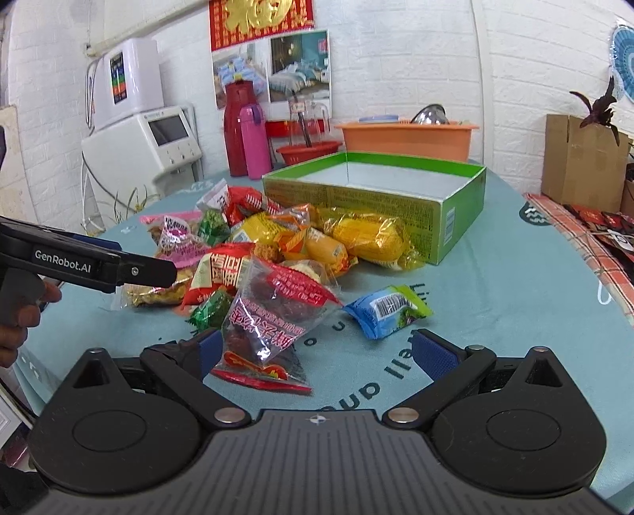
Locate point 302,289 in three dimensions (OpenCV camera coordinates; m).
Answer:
(-0.012, 0.023, 0.201)

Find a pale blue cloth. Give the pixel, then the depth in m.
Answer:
(495, 277), 0.245 m

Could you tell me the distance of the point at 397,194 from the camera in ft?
0.908

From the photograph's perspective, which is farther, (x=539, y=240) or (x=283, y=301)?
(x=539, y=240)

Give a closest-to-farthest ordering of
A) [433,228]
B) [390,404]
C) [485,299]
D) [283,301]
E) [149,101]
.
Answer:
[390,404], [283,301], [485,299], [433,228], [149,101]

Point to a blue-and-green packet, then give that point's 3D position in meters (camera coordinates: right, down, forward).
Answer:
(386, 311), at (0.047, 0.038, 0.199)

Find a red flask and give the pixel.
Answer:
(236,126)

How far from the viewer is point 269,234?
0.996 feet

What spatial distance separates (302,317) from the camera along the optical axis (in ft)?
0.611

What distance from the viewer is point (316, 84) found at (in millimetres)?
743

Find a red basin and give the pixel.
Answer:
(309, 152)

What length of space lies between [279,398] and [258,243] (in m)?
0.153

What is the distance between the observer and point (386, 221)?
0.273 metres

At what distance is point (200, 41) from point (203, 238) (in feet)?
2.891

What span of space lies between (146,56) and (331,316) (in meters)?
1.028

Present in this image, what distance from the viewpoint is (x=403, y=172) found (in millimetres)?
477

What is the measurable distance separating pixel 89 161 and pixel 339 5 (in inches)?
40.30

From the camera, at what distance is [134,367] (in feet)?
0.247

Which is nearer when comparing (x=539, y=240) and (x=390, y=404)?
(x=390, y=404)

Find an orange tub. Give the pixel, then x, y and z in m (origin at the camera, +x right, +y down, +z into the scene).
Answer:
(408, 136), at (0.181, -0.242, 0.542)

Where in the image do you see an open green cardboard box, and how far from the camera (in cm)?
(444, 222), 26.2 cm

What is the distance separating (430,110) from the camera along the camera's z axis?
526 mm

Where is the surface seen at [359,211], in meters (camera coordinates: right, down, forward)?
(0.043, -0.048, 0.306)
